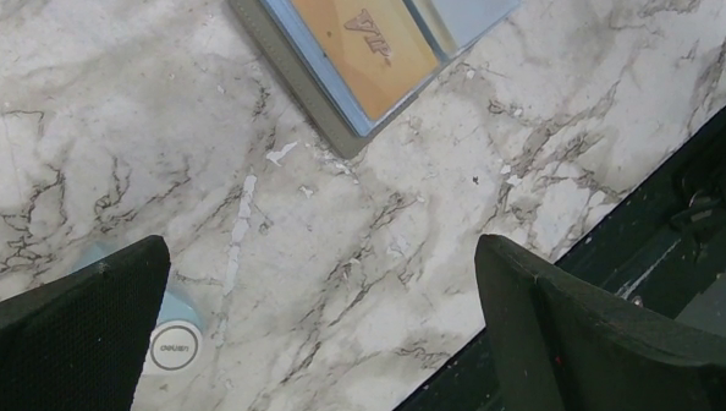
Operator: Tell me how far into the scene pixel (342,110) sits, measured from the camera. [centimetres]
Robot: Looks like 27.7 cm.
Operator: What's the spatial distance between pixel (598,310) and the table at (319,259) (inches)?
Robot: Around 8.4 in.
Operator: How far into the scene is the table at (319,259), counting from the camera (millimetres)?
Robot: 297 mm, roughly.
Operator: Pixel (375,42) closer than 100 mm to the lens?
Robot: no
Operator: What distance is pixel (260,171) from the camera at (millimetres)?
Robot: Pixel (260,171) sits about 273 mm away.
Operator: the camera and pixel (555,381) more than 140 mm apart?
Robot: no
